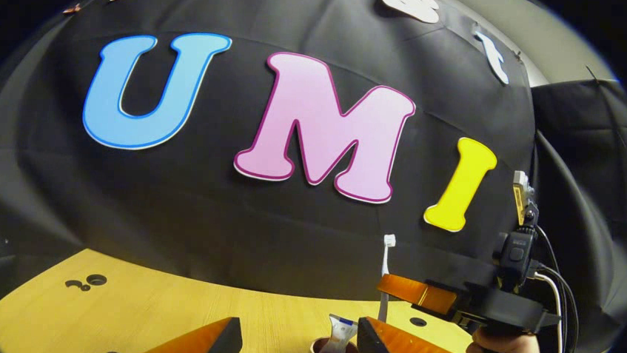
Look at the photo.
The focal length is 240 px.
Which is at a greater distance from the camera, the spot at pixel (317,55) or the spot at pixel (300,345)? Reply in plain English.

For the spot at pixel (317,55) versus the spot at pixel (300,345), the deeper object is the spot at pixel (317,55).

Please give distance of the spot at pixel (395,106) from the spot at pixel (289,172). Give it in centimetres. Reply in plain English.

Going straight from the spot at pixel (395,106) to the spot at pixel (289,172) covers 31 cm.

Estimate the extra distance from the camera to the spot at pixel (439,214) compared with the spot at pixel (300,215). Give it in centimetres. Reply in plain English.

Behind the spot at pixel (300,215), at a greater camera distance, sits the spot at pixel (439,214), by 8 cm.

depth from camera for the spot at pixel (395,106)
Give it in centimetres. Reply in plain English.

From where the picture was taken, the spot at pixel (395,106) is about 53 cm away.

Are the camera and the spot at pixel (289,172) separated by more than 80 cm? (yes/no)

No

